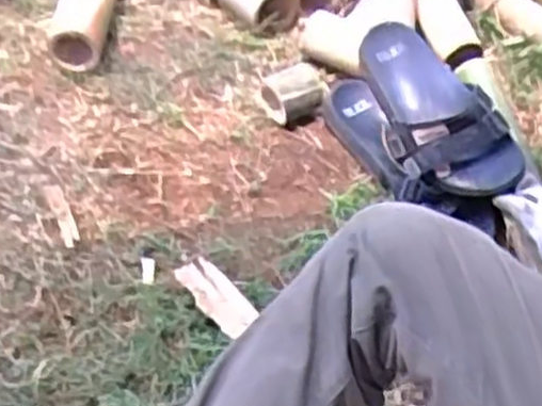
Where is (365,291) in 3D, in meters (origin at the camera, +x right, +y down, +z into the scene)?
(0.071, 0.067, 0.631)

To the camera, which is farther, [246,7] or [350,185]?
[246,7]

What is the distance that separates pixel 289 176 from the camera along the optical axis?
40.50 inches

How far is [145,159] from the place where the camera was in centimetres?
103.9

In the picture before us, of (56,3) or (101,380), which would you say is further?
(56,3)

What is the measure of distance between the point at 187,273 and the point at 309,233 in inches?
6.16

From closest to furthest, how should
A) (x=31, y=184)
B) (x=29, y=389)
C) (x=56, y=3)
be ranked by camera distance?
(x=29, y=389) → (x=31, y=184) → (x=56, y=3)

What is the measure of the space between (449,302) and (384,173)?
1.353 ft

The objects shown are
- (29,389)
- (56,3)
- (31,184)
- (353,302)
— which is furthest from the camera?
(56,3)

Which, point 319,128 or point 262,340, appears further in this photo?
point 319,128

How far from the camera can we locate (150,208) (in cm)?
99.1

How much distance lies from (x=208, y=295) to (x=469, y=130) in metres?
0.358

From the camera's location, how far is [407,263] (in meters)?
0.628

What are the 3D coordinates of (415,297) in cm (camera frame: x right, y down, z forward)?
(10.6, 7.0, 61.4)

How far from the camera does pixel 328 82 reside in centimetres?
114.6

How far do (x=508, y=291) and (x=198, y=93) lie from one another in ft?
2.010

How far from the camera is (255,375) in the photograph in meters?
0.669

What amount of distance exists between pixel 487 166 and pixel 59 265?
0.492 metres

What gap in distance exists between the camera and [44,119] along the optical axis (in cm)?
109.8

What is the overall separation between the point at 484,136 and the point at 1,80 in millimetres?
640

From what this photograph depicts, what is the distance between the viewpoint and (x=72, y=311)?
90.5 cm

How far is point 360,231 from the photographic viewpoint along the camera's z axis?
0.657m

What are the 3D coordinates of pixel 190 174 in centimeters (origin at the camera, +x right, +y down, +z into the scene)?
(-9.5, -3.3, 102.3)
